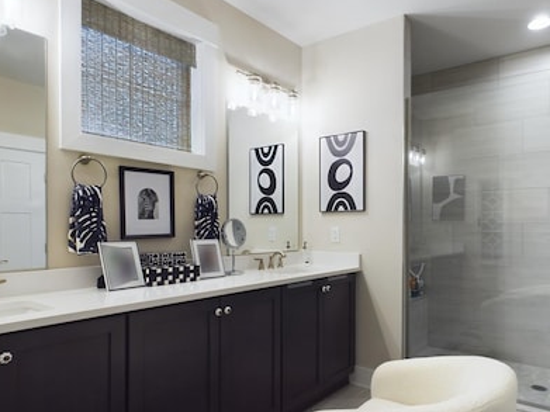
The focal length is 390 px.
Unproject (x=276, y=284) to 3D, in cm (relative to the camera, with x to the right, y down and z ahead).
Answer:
(2, 44, 215)

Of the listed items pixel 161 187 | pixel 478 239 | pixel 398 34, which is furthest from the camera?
pixel 478 239

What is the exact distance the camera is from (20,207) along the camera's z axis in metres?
1.80

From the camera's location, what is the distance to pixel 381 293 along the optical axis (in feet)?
8.89

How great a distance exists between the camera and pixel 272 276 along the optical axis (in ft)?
7.60

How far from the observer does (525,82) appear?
10.1 feet

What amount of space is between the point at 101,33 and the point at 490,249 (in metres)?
3.17

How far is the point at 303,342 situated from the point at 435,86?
273 cm

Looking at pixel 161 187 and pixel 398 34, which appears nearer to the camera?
pixel 161 187

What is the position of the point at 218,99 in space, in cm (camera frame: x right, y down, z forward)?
(-34, -67, 262)

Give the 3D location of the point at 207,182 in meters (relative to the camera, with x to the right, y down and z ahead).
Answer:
(-0.40, -0.14, 2.53)

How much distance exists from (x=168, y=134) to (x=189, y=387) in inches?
54.7

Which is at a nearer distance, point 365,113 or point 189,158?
point 189,158

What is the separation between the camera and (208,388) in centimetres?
179

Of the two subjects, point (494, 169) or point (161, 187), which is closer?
point (161, 187)

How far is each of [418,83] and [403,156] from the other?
1497 millimetres

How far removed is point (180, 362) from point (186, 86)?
63.1 inches

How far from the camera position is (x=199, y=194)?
247 centimetres

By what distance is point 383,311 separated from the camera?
2.70 meters

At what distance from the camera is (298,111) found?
10.5 feet

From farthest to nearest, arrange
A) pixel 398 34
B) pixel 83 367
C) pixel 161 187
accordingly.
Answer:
1. pixel 398 34
2. pixel 161 187
3. pixel 83 367

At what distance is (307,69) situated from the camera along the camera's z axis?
10.6 ft

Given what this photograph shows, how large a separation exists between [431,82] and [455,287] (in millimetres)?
1948
